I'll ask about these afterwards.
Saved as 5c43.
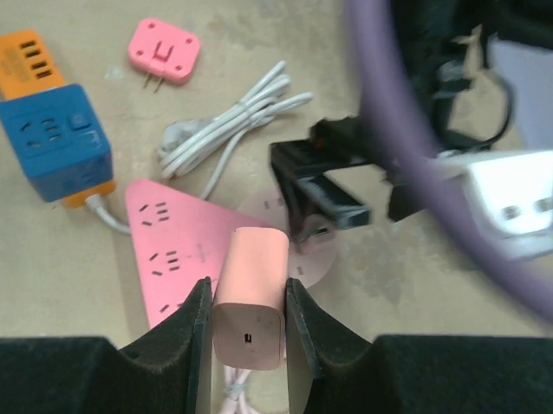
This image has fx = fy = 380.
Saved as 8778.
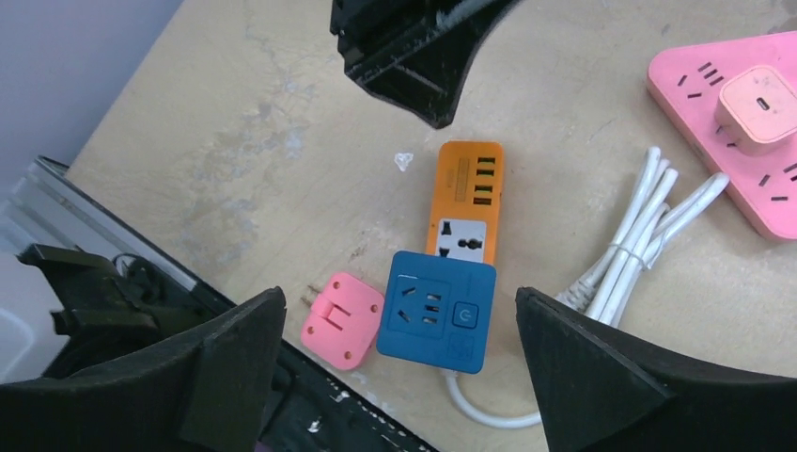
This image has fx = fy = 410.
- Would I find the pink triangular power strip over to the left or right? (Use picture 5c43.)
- left
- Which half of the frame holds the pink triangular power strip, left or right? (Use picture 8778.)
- right
